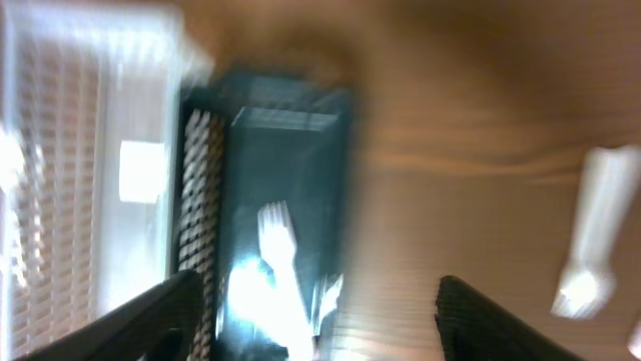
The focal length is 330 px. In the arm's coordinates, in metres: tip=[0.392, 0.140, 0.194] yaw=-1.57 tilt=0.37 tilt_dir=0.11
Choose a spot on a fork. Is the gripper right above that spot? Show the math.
Fork: pixel (613, 164)
Going straight down, the gripper lands at: (328, 202)
Gap right in the picture ≈ 0.251 m
Gap up in the picture ≈ 0.036 m
Picture right, in the arm's axes = (cos(yaw), sin(yaw)) = (cos(-1.57), sin(-1.57)) = (0.001, -1.000)
Picture up, in the arm's axes = (-sin(yaw), cos(yaw)) = (1.000, 0.001)
Move = gap right * picture right + gap up * picture up = 0.251 * (0.001, -1.000) + 0.036 * (1.000, 0.001) = (0.036, -0.251) m
Target = tip + move = (0.392, 0.140) + (0.036, -0.251) = (0.428, -0.111) m
Distance to move = sqrt(0.036^2 + (-0.251)^2) = 0.254 m
Lined up (within 0.02 m)? 0.254 >= 0.02, so no
